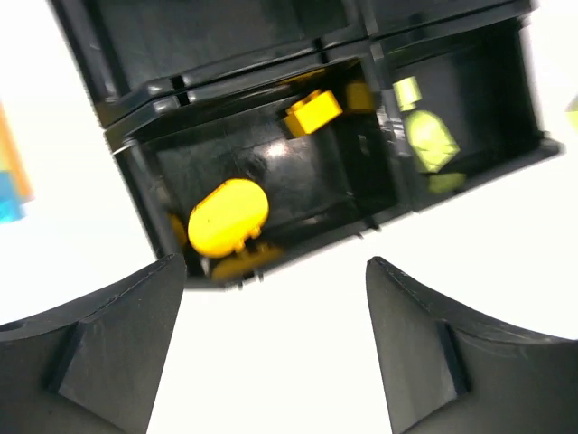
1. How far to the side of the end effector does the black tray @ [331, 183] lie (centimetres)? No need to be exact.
Right 4 centimetres
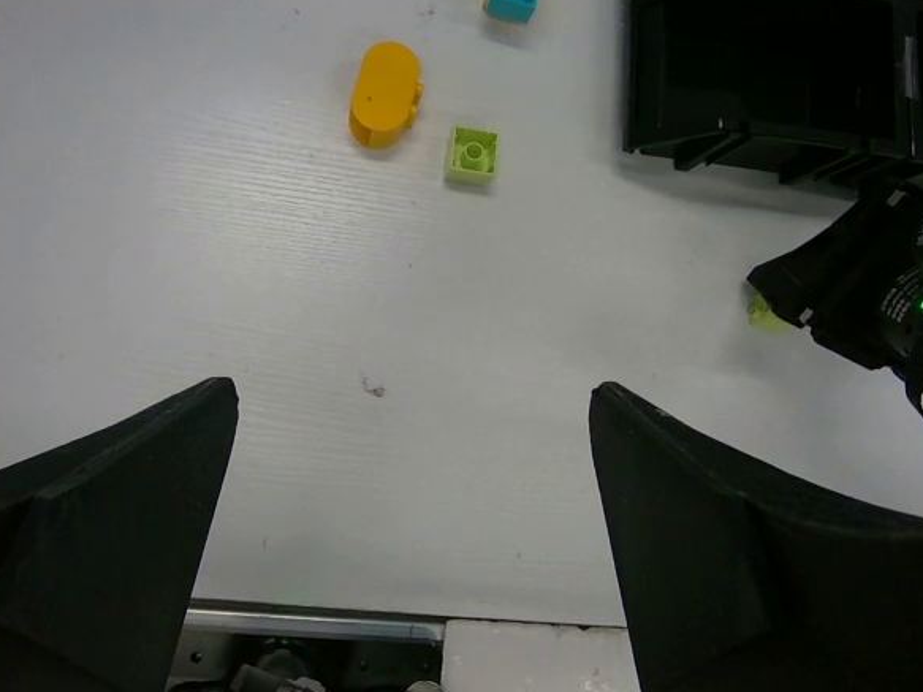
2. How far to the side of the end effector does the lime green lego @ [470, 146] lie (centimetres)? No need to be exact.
Right 3 centimetres
